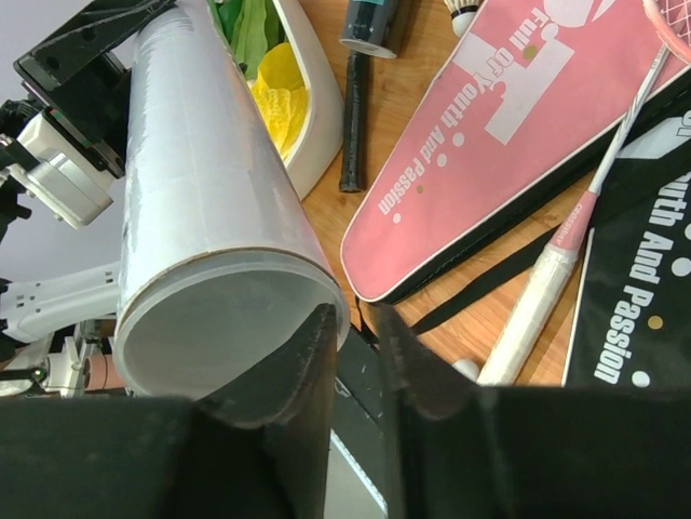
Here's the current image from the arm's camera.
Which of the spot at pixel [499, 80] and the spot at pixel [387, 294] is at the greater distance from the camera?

Looking at the spot at pixel [499, 80] and the spot at pixel [387, 294], the one further back is the spot at pixel [387, 294].

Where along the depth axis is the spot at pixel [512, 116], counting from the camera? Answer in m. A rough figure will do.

Along the camera's viewing axis, the spot at pixel [512, 116] is 0.37 metres out.

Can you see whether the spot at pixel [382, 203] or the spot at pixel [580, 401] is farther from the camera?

Of the spot at pixel [382, 203] and the spot at pixel [580, 401], the one with the larger depth is the spot at pixel [382, 203].

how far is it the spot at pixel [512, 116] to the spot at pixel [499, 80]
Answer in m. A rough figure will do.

Measured point to point, the spot at pixel [512, 116] and the spot at pixel [499, 80] are 0.03 metres apart.

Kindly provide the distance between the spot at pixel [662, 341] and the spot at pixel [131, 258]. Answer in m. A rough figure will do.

The distance separating the spot at pixel [662, 341] and the spot at pixel [131, 258] is roughly 0.31 metres.

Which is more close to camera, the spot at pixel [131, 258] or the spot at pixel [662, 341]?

Looking at the spot at pixel [131, 258] and the spot at pixel [662, 341], the camera sits closer to the spot at pixel [131, 258].

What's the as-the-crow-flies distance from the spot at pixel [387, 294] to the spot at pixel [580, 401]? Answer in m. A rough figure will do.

The distance from the spot at pixel [387, 294] to the spot at pixel [580, 401] is 0.44 metres.

